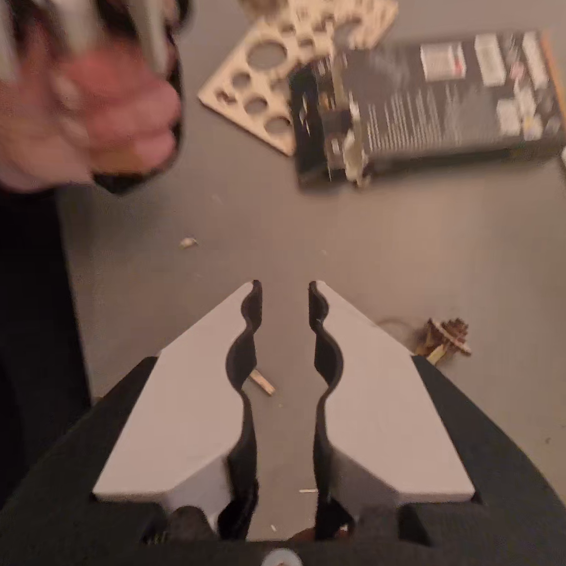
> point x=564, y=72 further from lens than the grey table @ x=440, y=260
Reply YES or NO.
YES
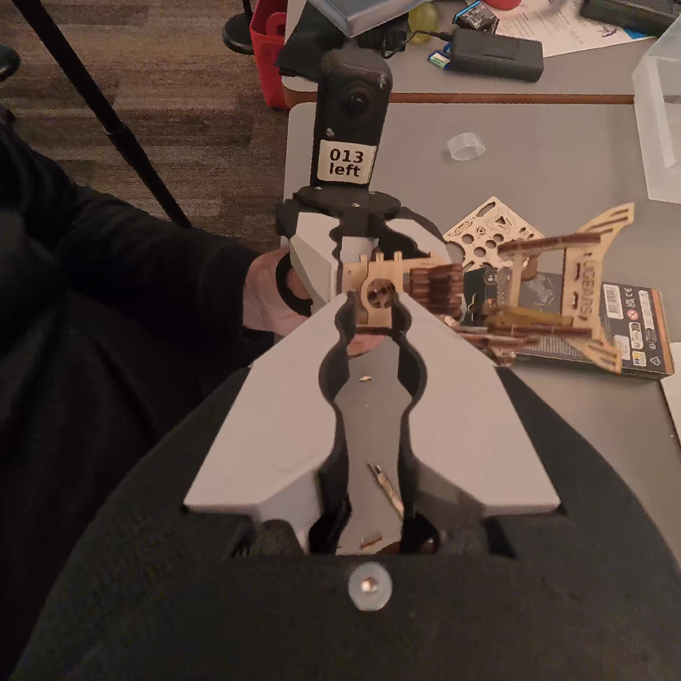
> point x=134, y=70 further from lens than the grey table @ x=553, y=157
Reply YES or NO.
YES
